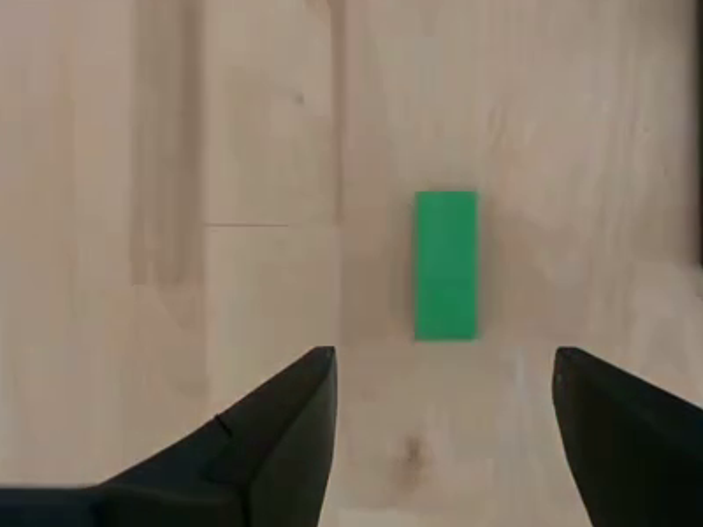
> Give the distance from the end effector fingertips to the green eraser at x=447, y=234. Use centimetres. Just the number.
8.1
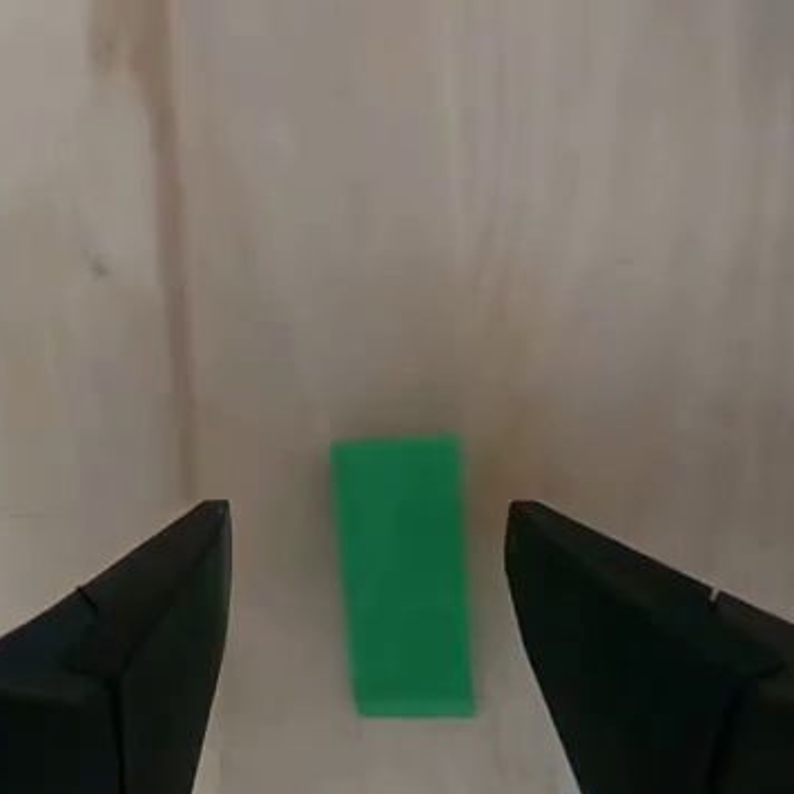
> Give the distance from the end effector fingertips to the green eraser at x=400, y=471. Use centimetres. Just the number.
1.2
